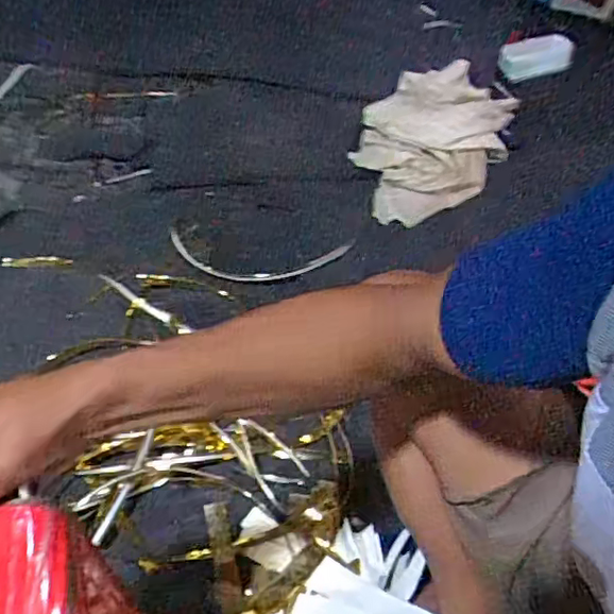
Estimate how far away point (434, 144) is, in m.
1.08
